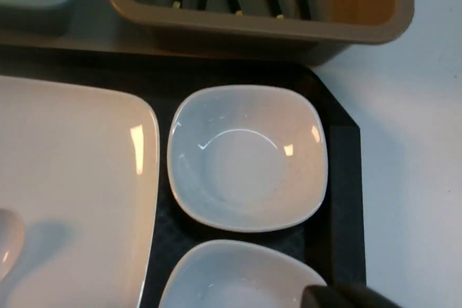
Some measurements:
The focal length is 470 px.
The dish at (248,160) is roughly 0.127m across.
From the lens, the black tray is about 0.370m away.
The camera depth at the dish at (248,160) is 0.406m.
